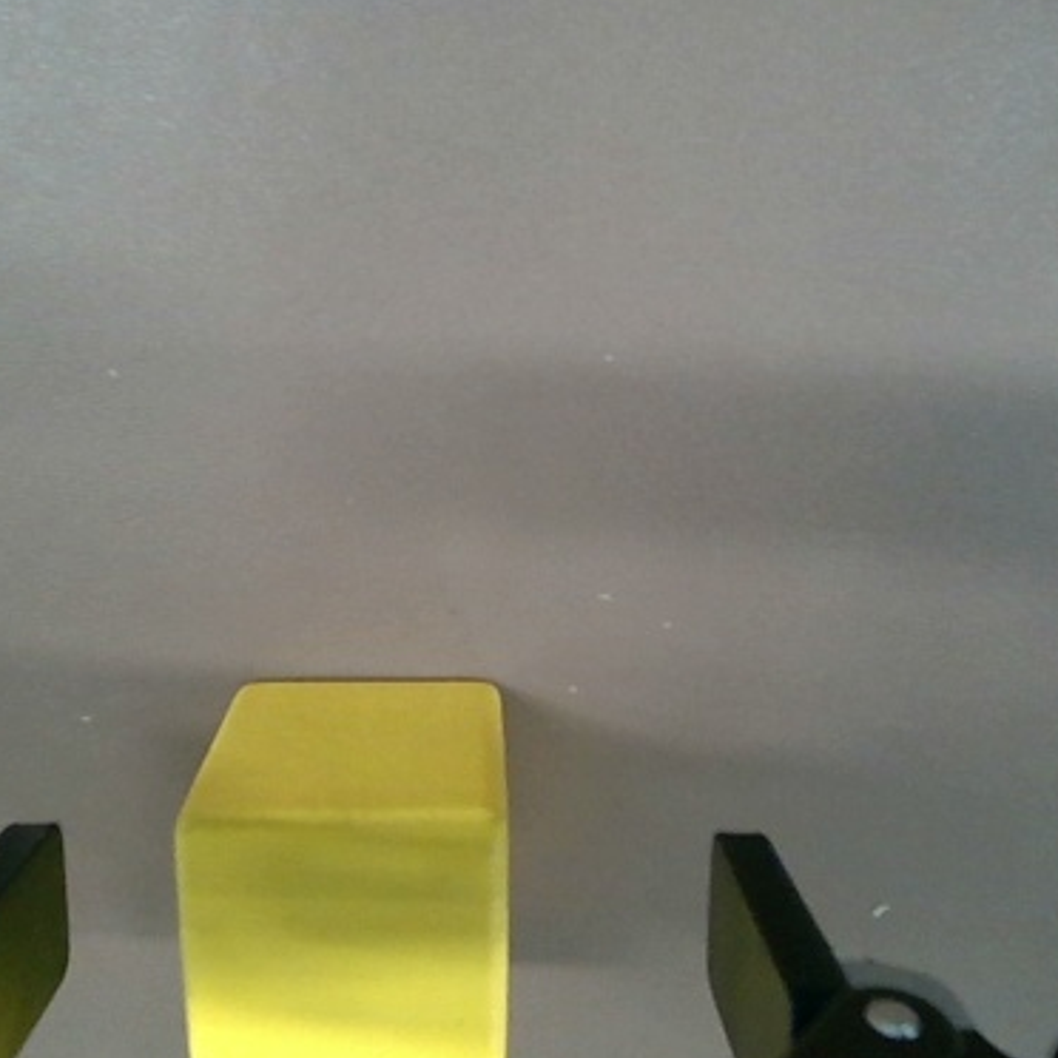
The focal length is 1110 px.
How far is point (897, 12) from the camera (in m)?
0.182
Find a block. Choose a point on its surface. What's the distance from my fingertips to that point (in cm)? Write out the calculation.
Where the fingertips would meet: at (398, 860), depth ≈ 16.4 cm
Block: at (345, 883), depth ≈ 16.5 cm
Ahead = object depth - fingertip depth = 16.5 - 16.4 = 0.1 cm
Right of the fingertips ≈ -0.8 cm
Down from the fingertips ≈ 0.4 cm
Total distance = sqrt(ahead^2 + right^2 + down^2) = sqrt(0.1^2 + (-0.8)^2 + 0.4^2) = 0.9 cm
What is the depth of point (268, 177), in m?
0.189
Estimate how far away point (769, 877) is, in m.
0.132
